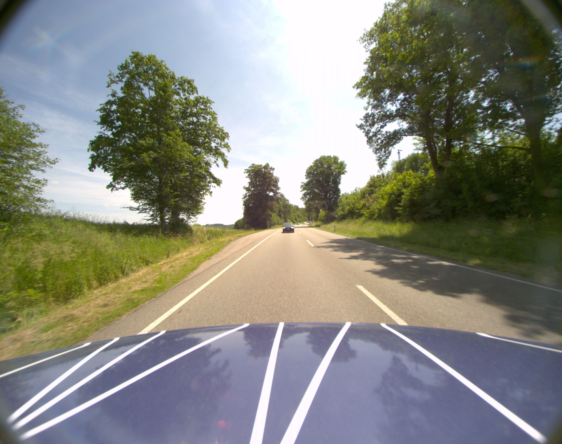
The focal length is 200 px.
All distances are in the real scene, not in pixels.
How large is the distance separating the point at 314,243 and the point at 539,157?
546 inches

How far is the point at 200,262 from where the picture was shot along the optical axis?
830 centimetres

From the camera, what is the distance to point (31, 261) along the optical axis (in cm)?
513

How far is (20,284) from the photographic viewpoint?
473 centimetres

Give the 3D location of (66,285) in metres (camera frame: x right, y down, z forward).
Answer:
(-6.04, 1.71, 5.54)

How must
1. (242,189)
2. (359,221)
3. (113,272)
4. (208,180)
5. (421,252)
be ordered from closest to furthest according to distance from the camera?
1. (113,272)
2. (421,252)
3. (208,180)
4. (359,221)
5. (242,189)

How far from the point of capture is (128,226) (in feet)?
45.1

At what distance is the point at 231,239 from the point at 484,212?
20.5 meters

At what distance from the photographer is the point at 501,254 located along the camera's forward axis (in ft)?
25.5

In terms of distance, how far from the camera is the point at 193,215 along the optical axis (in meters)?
20.5

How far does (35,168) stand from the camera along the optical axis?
23.9ft

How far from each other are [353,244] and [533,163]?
11061 millimetres

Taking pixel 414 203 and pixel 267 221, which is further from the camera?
pixel 267 221

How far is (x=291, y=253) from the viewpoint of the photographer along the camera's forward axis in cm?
1029

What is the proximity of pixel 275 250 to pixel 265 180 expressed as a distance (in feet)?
150

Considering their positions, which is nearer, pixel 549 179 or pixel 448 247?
pixel 448 247

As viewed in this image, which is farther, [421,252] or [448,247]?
[448,247]

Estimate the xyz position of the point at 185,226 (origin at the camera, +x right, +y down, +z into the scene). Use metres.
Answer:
(-8.44, 0.16, 17.29)

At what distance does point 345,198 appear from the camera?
175 feet

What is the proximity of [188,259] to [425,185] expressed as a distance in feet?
74.9

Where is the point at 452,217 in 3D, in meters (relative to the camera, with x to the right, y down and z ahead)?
(13.87, -0.53, 16.07)

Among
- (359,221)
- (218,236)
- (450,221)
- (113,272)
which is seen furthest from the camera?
(359,221)

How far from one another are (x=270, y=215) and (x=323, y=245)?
53.6 metres
